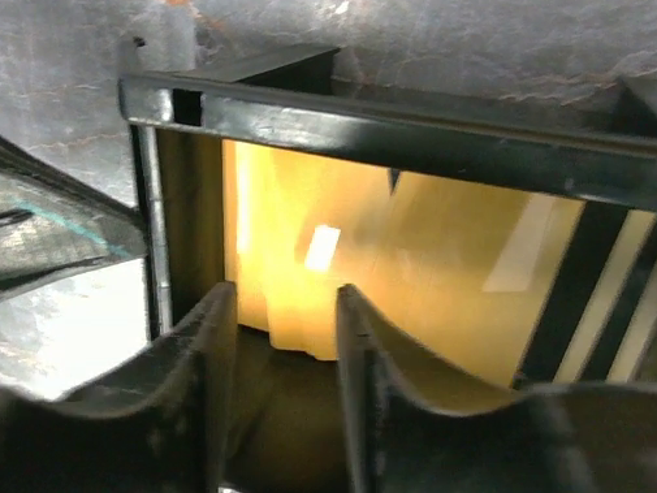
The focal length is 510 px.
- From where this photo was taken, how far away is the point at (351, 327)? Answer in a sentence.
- The distance between the lens and the point at (351, 327) is 11.9 cm.
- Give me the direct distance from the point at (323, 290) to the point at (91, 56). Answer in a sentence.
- From the point at (323, 290) to the point at (91, 56) it is 12.8 cm.
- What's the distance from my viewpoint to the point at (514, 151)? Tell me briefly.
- The depth of the point at (514, 151) is 8.3 cm.
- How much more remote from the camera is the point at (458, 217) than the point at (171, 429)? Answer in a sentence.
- In this image, the point at (458, 217) is behind the point at (171, 429) by roughly 8.8 cm.
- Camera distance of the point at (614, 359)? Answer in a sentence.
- In camera coordinates, the point at (614, 359) has a depth of 15.6 cm.
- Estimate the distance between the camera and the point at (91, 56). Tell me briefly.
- The point at (91, 56) sits 19.1 cm from the camera.
